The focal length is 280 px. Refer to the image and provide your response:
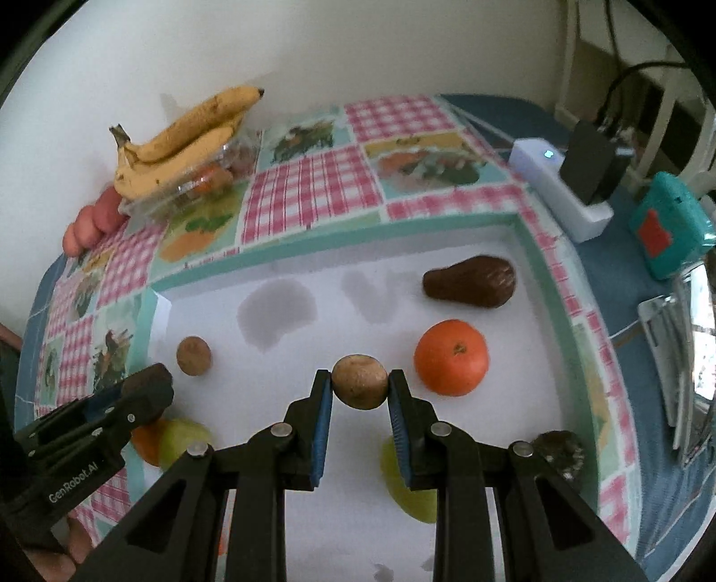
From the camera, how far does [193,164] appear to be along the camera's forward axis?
8.66 inches

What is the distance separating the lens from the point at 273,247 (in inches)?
6.74

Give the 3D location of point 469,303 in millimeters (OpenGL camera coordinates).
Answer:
(66, 2, -151)

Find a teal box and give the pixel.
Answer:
[667,224]

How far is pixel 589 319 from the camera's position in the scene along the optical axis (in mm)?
144

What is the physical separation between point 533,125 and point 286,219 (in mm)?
353

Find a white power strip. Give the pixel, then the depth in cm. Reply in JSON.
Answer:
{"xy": [560, 188], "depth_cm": 16.8}

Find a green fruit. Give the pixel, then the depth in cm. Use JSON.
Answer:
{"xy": [412, 497], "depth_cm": 10.0}

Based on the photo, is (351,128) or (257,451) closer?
(257,451)

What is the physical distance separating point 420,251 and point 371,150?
15.0 cm

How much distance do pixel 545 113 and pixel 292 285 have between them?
1.507 ft

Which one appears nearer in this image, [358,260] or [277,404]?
[277,404]

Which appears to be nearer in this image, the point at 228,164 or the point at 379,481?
the point at 379,481

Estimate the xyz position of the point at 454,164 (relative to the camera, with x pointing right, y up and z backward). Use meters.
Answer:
(0.090, 0.133, -0.218)

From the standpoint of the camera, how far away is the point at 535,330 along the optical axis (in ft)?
0.479

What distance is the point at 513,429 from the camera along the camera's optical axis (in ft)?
0.411

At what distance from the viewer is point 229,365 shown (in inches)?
6.69

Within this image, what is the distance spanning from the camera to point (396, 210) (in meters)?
0.198

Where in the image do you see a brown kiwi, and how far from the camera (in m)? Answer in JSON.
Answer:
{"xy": [359, 381], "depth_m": 0.109}

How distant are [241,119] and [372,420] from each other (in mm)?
329

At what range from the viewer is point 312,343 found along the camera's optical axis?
6.59 inches

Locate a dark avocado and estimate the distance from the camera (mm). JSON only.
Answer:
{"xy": [472, 288], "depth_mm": 142}
